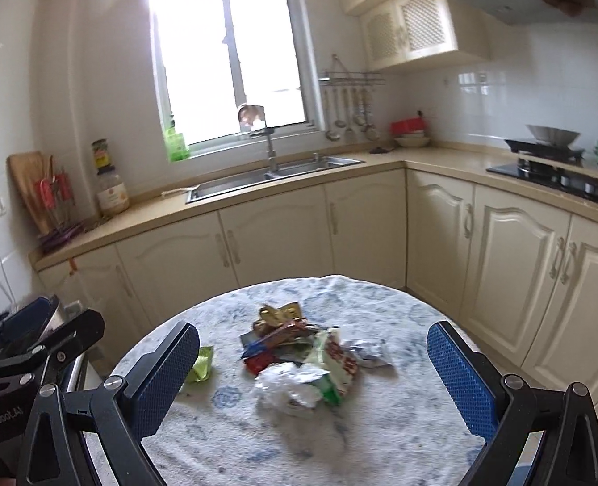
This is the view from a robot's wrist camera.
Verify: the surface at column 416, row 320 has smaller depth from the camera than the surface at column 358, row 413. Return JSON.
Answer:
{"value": false}
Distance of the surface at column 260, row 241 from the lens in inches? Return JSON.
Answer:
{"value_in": 42.6}
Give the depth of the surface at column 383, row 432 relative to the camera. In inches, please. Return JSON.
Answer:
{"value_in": 9.2}
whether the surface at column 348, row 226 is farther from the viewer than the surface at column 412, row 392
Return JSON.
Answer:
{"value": true}
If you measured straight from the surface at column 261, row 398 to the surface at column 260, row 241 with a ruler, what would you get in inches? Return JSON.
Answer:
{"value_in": 31.8}
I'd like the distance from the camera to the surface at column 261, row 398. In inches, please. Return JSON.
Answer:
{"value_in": 12.1}
